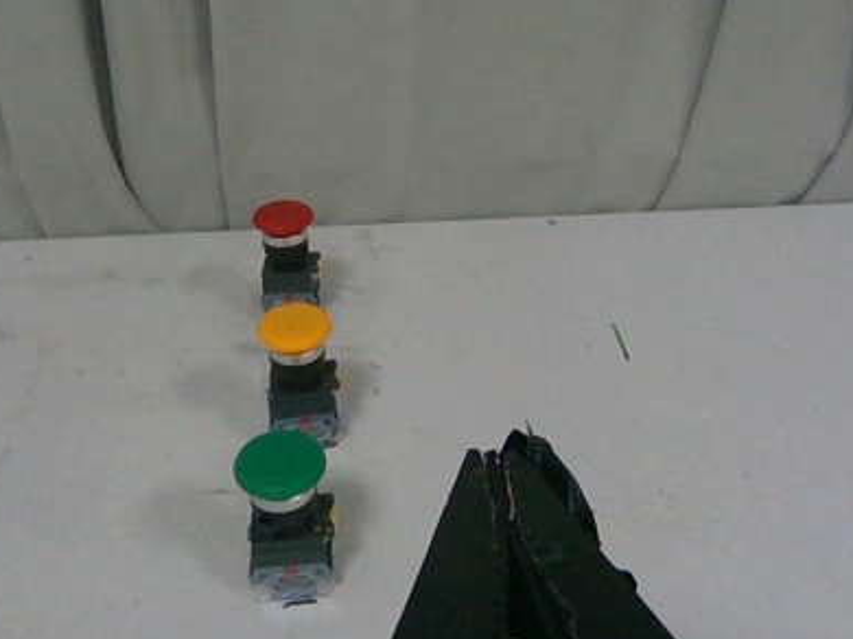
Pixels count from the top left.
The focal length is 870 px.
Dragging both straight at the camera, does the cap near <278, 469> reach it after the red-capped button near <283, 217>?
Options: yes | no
no
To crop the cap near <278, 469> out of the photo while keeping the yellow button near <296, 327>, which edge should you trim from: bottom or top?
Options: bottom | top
bottom
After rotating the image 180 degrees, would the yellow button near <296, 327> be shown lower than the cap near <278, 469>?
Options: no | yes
yes
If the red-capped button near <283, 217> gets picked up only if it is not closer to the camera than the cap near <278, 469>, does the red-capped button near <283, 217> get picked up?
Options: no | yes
yes
